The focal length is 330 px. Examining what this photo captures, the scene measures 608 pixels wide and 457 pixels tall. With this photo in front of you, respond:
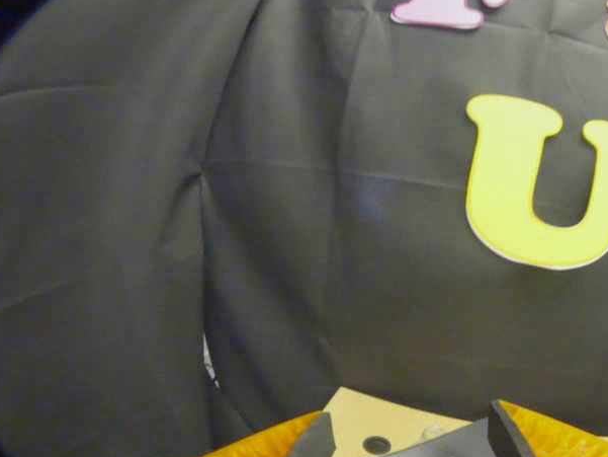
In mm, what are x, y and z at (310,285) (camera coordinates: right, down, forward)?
(10, 138, 695)

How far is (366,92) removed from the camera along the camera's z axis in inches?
22.81

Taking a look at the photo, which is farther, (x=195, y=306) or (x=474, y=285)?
(x=195, y=306)

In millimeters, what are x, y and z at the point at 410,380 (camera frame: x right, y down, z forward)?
(222, 394, 631)

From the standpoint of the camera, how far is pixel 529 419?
85mm

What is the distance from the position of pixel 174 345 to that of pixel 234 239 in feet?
1.05

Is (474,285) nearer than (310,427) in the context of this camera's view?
No

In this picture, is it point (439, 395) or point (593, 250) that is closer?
point (593, 250)

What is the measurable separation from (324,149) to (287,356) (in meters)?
0.56

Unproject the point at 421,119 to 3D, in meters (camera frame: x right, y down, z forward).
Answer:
(0.202, -0.236, 0.543)

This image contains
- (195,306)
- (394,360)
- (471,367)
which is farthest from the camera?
(195,306)

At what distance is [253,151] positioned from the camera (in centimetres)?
69.0

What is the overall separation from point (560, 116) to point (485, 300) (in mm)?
439

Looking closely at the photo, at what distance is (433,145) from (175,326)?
708 millimetres

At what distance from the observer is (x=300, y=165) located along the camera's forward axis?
2.145 feet

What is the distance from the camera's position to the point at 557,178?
0.44m

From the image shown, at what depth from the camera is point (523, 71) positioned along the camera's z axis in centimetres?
43.8

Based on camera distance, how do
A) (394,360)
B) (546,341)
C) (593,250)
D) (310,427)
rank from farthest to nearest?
(394,360) > (546,341) > (593,250) > (310,427)

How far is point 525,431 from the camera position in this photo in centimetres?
7.8

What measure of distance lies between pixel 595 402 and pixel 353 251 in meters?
0.74

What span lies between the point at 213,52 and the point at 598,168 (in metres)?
0.84

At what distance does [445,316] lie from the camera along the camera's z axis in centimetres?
57.2

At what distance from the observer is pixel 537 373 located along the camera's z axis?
1.617 ft
